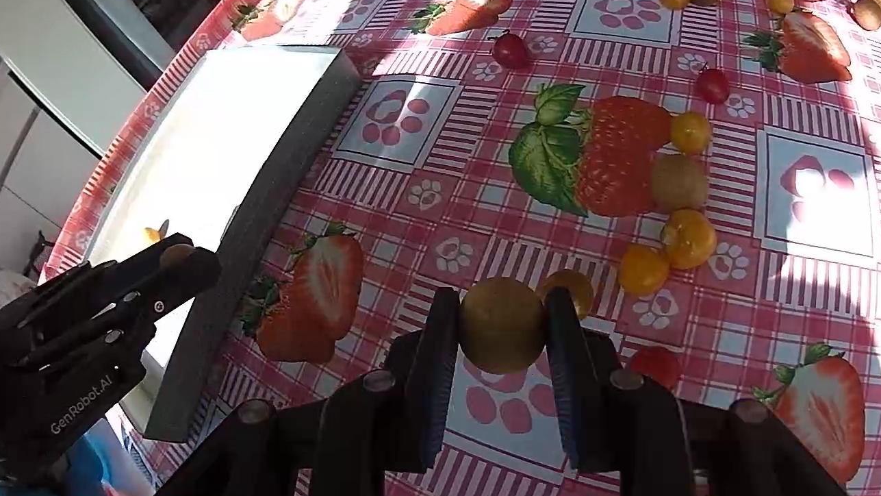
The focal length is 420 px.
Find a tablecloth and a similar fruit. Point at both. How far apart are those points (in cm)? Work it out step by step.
Tablecloth: pixel (819, 276), depth ≈ 14.8 cm
Similar fruit: pixel (502, 327), depth ≈ 10.1 cm
Offset in the image plane ≈ 14.4 cm
Depth offset = 14.8 − 10.1 = 4.7 cm
Straight-line distance = √(offset in the image plane² + depth offset²) = √(14.4² + 4.7²) = 15.1 cm
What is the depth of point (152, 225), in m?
0.27
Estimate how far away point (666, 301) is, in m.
0.17
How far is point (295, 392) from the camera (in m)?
0.18
